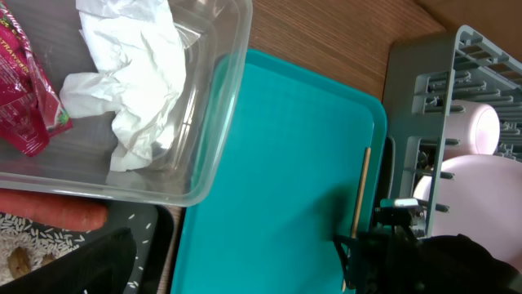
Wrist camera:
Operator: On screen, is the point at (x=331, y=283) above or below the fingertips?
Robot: below
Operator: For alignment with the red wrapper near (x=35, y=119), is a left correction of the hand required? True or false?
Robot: true
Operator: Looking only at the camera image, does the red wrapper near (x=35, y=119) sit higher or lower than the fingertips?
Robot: higher
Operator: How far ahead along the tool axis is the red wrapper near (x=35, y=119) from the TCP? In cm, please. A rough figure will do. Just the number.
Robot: 13
